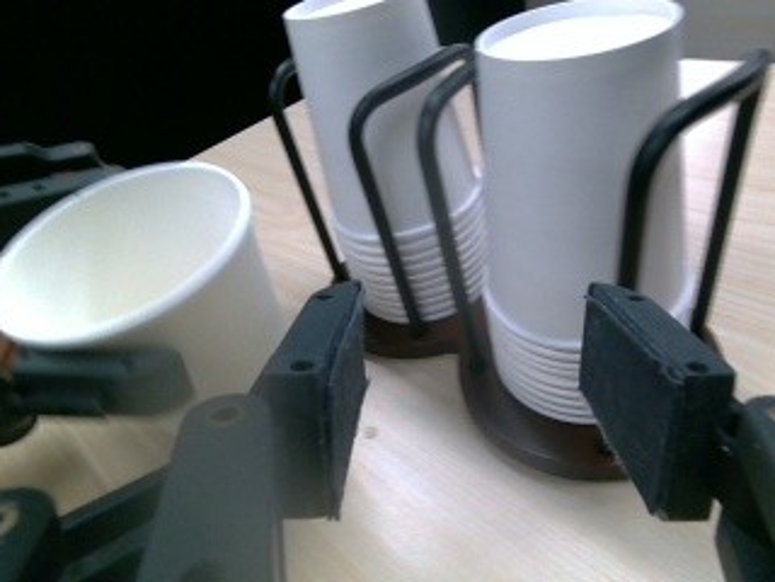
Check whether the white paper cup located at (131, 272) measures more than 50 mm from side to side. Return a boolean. true
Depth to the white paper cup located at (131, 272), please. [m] 0.191
